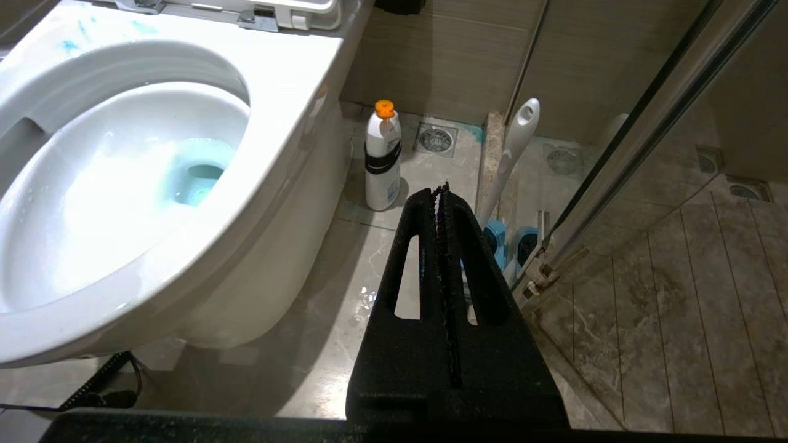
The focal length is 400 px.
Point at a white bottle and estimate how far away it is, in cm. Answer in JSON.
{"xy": [381, 157], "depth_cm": 73.0}
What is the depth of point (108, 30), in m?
0.53
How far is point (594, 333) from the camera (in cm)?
72.8
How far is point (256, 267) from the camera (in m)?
0.60
